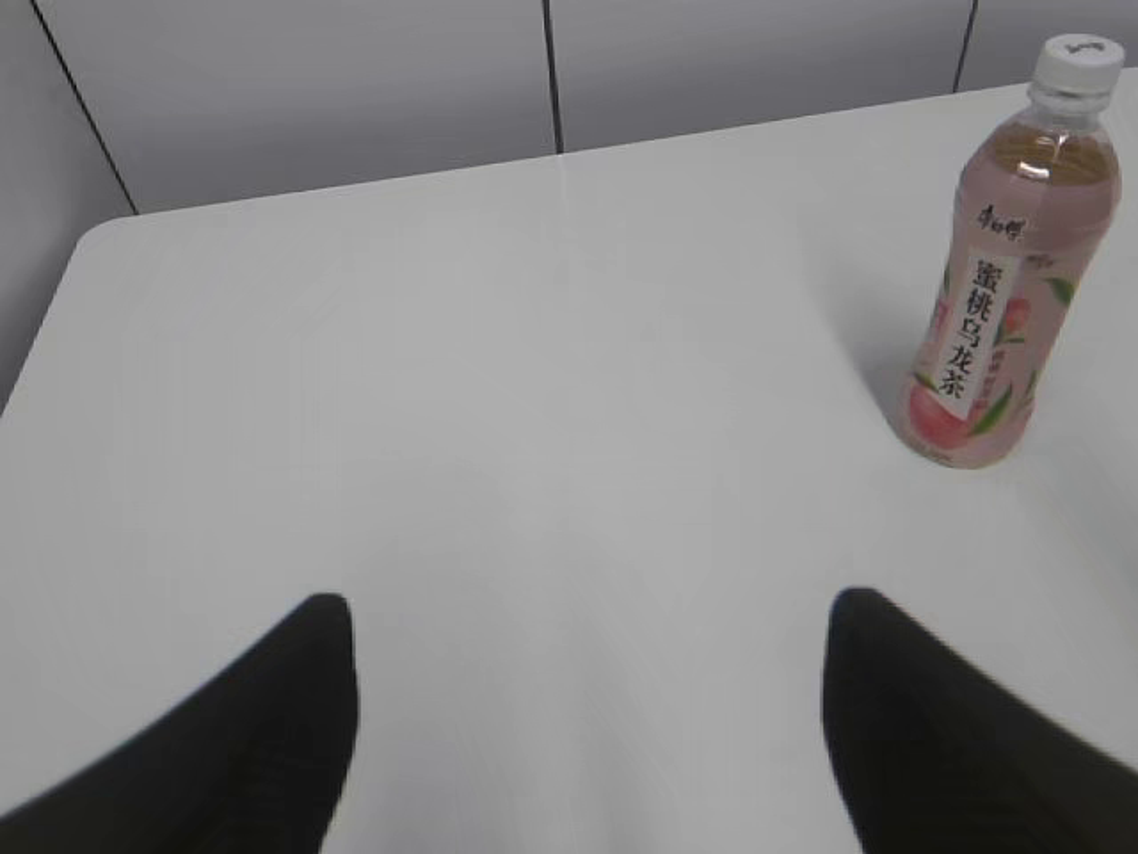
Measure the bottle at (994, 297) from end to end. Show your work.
Actual size ≈ 21.0 cm
Edges: (929, 456), (1101, 38)
Size in the image = sqrt((1101 - 929)^2 + (456 - 38)^2) = 452 px
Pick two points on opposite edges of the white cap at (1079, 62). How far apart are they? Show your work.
Actual size ≈ 2.4 cm
Edges: (1072, 93), (1087, 34)
Size in the image = sqrt((1087 - 1072)^2 + (93 - 34)^2) = 61 px
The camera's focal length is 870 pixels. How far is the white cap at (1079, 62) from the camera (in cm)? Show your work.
Distance from the camera = focal length * actual size / size in the image = 870 * 2.4 / 61 = 34.2 cm
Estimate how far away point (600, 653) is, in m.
0.403
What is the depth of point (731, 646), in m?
0.401
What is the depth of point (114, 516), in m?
0.486
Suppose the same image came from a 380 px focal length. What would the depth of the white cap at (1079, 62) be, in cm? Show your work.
Distance from the camera = focal length * actual size / size in the image = 380 * 2.4 / 61 = 15.0 cm
